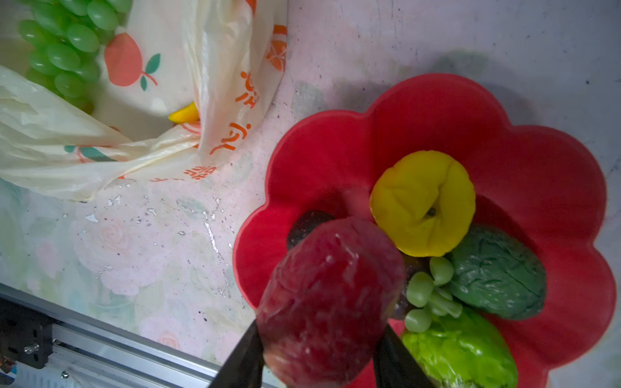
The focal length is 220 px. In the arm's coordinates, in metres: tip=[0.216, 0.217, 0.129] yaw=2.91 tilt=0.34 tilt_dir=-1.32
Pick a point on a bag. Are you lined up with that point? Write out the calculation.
Bag: pixel (63, 154)
Spot straight below the gripper: (313, 327)
Error right in the picture ≈ -0.200 m
Error up in the picture ≈ 0.072 m
Picture right, in the arm's axes = (cos(yaw), sin(yaw)) = (cos(2.91), sin(2.91)) = (-0.973, 0.230)
Picture up, in the arm's axes = (-sin(yaw), cos(yaw)) = (-0.230, -0.973)
Move = error right × picture right + error up × picture up = -0.200 × (-0.973, 0.230) + 0.072 × (-0.230, -0.973) = (0.178, -0.116) m
New position = tip + move = (0.216, 0.217) + (0.178, -0.116) = (0.394, 0.101) m
Length of the move = √(0.178² + (-0.116)²) = 0.212 m
Lined up (within 0.02 m)? 0.212 ≥ 0.02, so no
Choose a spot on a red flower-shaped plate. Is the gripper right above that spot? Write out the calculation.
Red flower-shaped plate: pixel (535, 173)
Spot straight below the gripper: (313, 327)
Error right in the picture ≈ 0.137 m
Error up in the picture ≈ 0.060 m
Picture right, in the arm's axes = (cos(yaw), sin(yaw)) = (cos(2.91), sin(2.91)) = (-0.973, 0.230)
Picture up, in the arm's axes = (-sin(yaw), cos(yaw)) = (-0.230, -0.973)
Move = error right × picture right + error up × picture up = 0.137 × (-0.973, 0.230) + 0.060 × (-0.230, -0.973) = (-0.147, -0.027) m
New position = tip + move = (0.216, 0.217) + (-0.147, -0.027) = (0.069, 0.190) m
Length of the move = √((-0.147)² + (-0.027)²) = 0.149 m
Lined up (within 0.02 m)? 0.149 ≥ 0.02, so no
